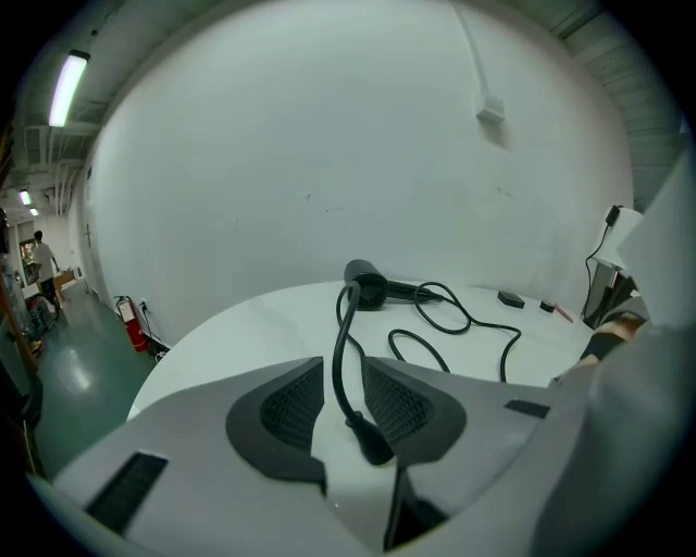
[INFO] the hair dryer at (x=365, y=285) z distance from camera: 26.9 centimetres.
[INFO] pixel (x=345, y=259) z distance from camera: 46.6 centimetres.
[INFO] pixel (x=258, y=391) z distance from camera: 6.1 centimetres.
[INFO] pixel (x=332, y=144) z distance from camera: 37.1 centimetres.
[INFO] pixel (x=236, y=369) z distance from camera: 14.9 centimetres.
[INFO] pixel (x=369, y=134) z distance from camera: 35.5 centimetres.
